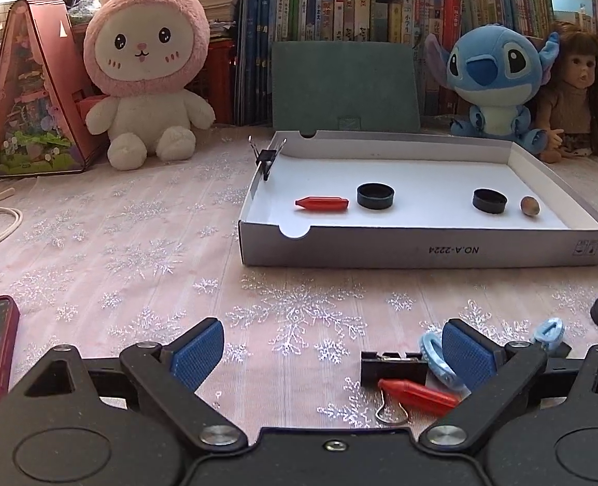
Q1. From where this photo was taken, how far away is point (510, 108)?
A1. 481 millimeters.

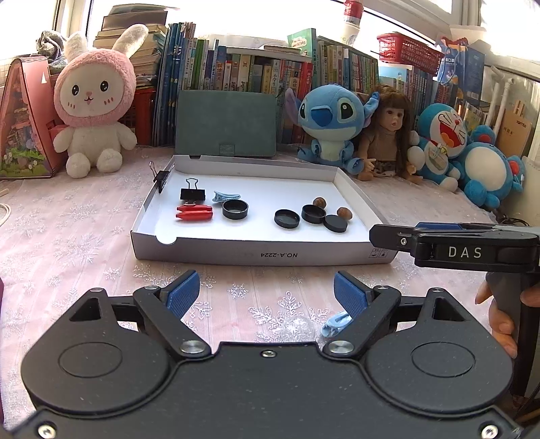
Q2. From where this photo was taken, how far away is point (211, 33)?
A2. 618 millimeters.

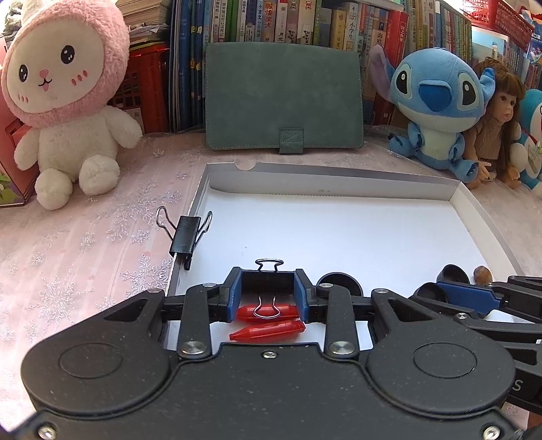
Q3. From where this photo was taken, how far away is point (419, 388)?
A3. 39 millimeters.

